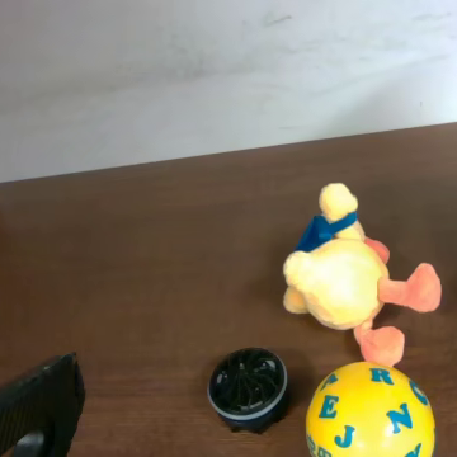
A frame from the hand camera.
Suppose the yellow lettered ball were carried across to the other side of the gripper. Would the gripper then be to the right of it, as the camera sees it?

yes

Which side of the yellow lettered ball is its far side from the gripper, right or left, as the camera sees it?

right

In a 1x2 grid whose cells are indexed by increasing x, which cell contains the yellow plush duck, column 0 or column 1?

column 1

